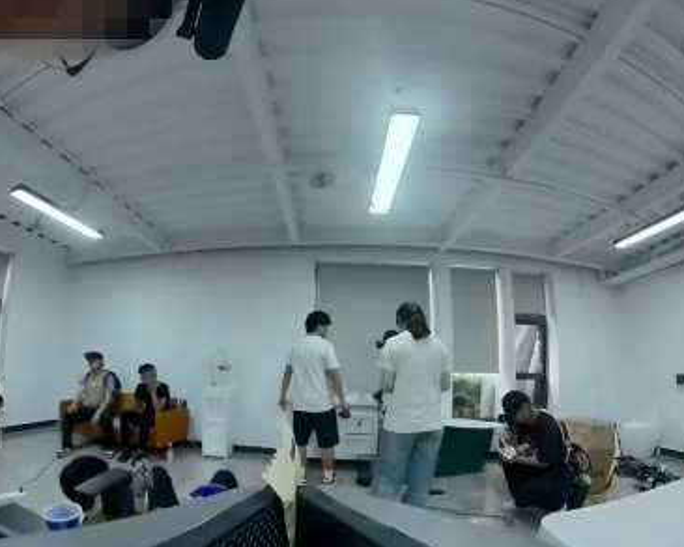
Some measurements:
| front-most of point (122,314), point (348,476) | Point (348,476). |
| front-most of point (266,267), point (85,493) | Point (85,493). |
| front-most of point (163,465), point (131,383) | Point (163,465). |
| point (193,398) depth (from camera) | 3.02 meters. |
